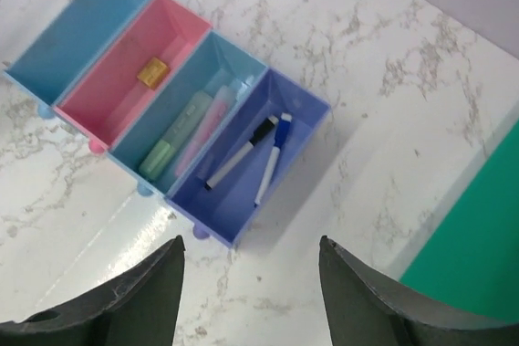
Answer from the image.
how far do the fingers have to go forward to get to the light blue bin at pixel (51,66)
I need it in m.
0.30 m
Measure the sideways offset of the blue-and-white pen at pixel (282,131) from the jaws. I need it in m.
right 0.03 m
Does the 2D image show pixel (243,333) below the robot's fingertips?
yes
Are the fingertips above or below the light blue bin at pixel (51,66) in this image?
below
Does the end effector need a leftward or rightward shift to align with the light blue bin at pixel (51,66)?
left
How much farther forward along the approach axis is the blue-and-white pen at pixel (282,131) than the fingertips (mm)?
234 mm
